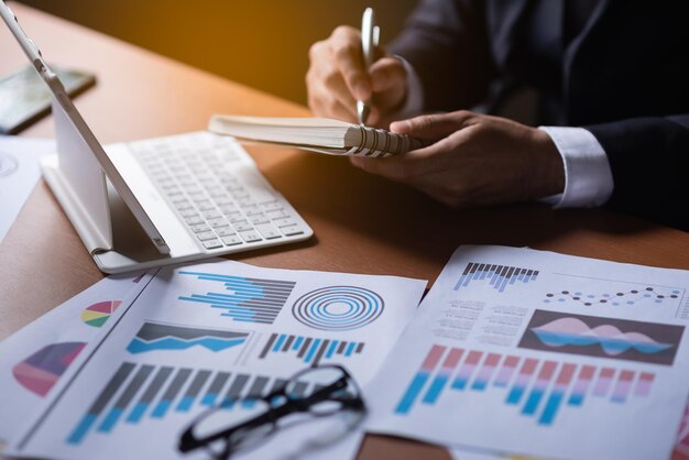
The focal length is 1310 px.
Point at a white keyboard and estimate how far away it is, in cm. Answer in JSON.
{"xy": [218, 193], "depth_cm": 115.0}
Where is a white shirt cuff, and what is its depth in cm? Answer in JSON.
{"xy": [581, 168], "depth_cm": 112.7}
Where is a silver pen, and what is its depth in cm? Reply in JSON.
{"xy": [368, 55], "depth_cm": 125.7}
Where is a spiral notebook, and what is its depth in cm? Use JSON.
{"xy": [316, 135], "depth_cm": 109.2}
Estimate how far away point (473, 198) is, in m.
1.130
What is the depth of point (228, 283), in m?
1.019
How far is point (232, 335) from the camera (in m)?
0.954
